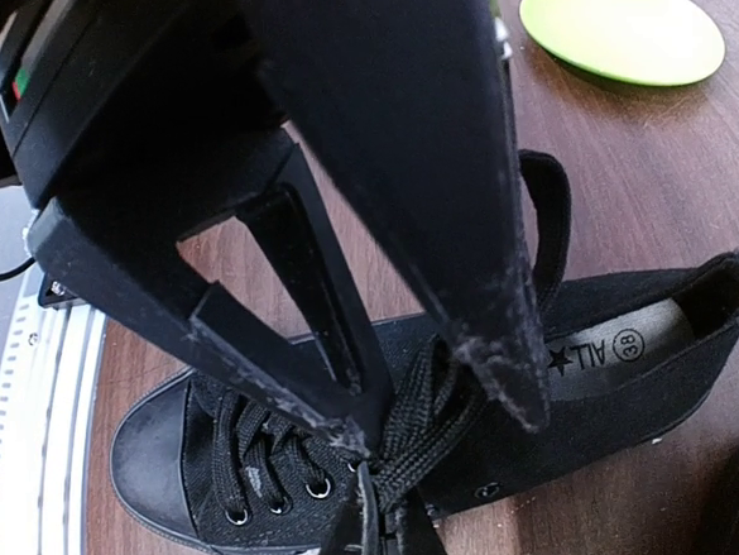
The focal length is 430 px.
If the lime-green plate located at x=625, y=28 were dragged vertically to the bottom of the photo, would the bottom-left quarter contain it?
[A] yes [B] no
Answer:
B
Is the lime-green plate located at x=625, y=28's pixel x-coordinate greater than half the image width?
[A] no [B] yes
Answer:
B
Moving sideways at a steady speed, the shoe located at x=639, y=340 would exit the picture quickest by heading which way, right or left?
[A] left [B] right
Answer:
B
